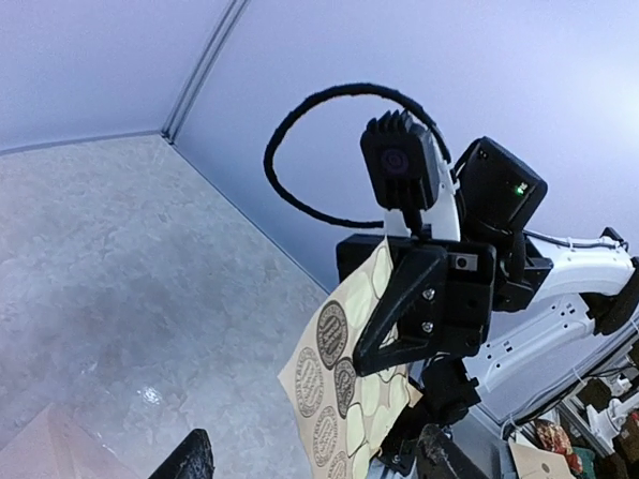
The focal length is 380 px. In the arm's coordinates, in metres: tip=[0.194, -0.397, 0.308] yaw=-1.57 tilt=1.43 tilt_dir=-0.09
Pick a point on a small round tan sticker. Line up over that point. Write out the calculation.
Small round tan sticker: pixel (307, 372)
Where the gripper would land: below the image
Gap right in the image ≈ 0.000 m
Gap up in the image ≈ 0.028 m
Image right, in the arm's axes = (cos(yaw), sin(yaw)) = (cos(-1.57), sin(-1.57)) = (0.001, -1.000)
Image up, in the arm's axes = (-sin(yaw), cos(yaw)) = (1.000, 0.001)
Move = gap right · image right + gap up · image up = 0.000 · (0.001, -1.000) + 0.028 · (1.000, 0.001) = (0.028, 0.000) m
Target = tip + move = (0.194, -0.397) + (0.028, 0.000) = (0.222, -0.397) m
Length of the move = √(0.028² + 0.000²) = 0.028 m
Lined up to begin with (within 0.02 m)? 0.028 ≥ 0.02, so no
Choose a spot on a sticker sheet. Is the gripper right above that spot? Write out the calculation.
Sticker sheet: pixel (345, 412)
Where the gripper would land: below the image
Gap right in the image ≈ 0.037 m
Gap up in the image ≈ 0.039 m
Image right, in the arm's axes = (cos(yaw), sin(yaw)) = (cos(-1.57), sin(-1.57)) = (0.001, -1.000)
Image up, in the arm's axes = (-sin(yaw), cos(yaw)) = (1.000, 0.001)
Move = gap right · image right + gap up · image up = 0.037 · (0.001, -1.000) + 0.039 · (1.000, 0.001) = (0.039, -0.037) m
Target = tip + move = (0.194, -0.397) + (0.039, -0.037) = (0.233, -0.434) m
Length of the move = √(0.039² + (-0.037)²) = 0.054 m
Lined up (within 0.02 m)? 0.054 ≥ 0.02, so no
